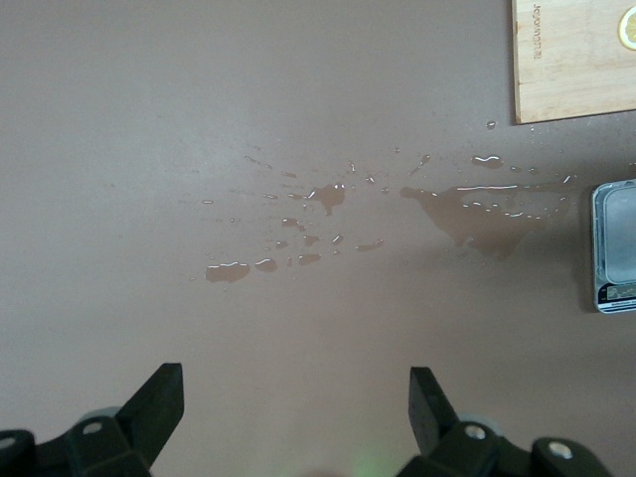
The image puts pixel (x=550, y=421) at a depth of 25.8 inches.
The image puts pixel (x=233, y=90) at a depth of 22.3 inches.
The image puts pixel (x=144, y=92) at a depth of 22.4 inches.
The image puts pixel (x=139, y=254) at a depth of 24.3 inches.
